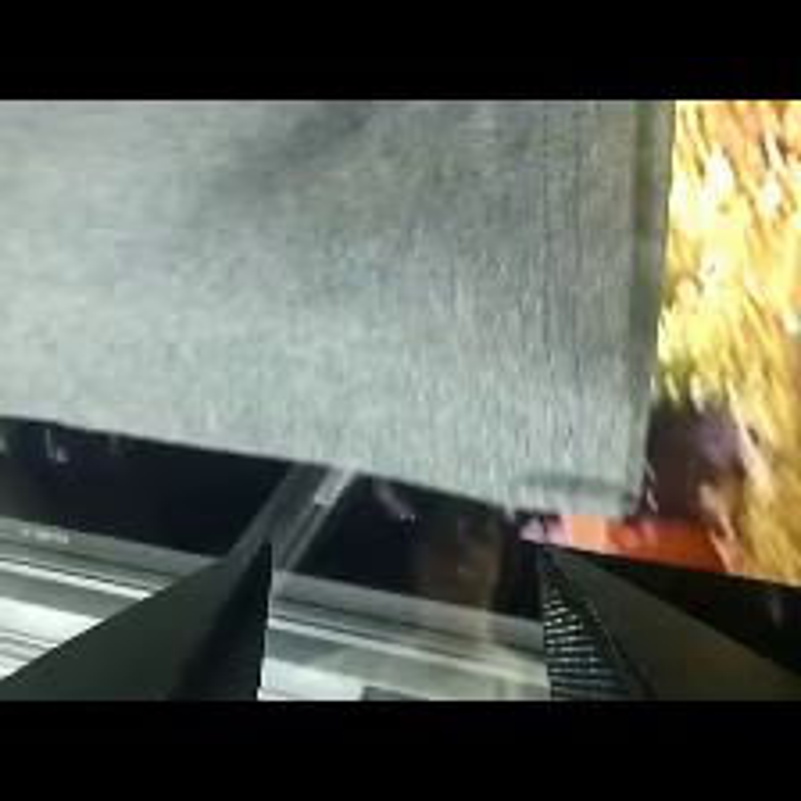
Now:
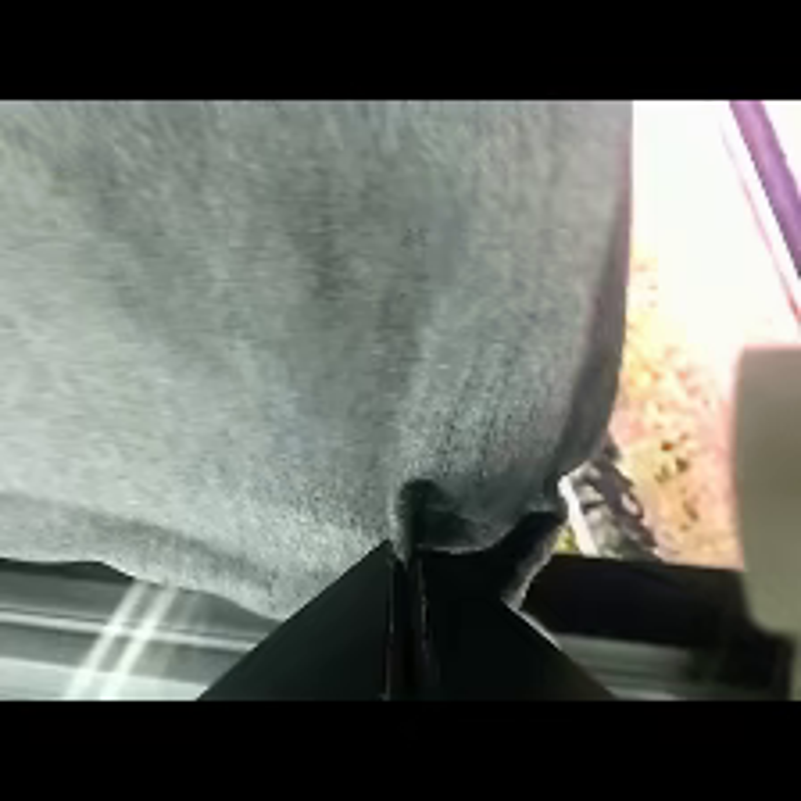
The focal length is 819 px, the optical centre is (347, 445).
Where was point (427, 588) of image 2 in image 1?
on the gripper
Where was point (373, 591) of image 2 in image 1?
on the gripper
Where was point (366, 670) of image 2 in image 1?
on the gripper
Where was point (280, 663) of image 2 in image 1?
on the gripper
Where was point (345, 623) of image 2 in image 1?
on the gripper
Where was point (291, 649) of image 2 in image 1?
on the gripper
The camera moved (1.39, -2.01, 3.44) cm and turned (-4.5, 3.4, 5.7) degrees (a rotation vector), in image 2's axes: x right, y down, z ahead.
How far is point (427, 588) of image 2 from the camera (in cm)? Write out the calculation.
In image 1: it moves with the camera, so can't triangulate
Depth ≈ 14.1 cm
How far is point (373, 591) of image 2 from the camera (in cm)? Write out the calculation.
In image 1: it moves with the camera, so can't triangulate
Depth ≈ 13.8 cm
